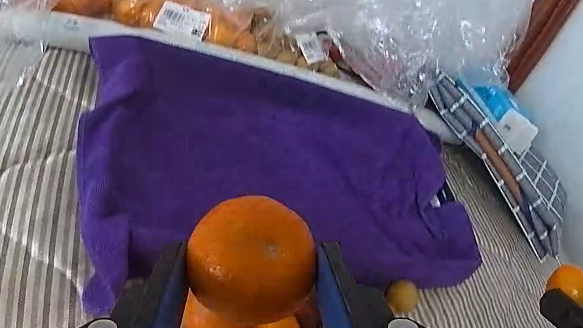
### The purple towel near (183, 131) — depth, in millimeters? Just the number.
340

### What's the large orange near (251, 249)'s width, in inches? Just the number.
1.5

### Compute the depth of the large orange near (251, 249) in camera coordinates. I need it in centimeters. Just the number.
10.8

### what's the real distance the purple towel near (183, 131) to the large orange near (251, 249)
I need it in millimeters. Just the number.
243

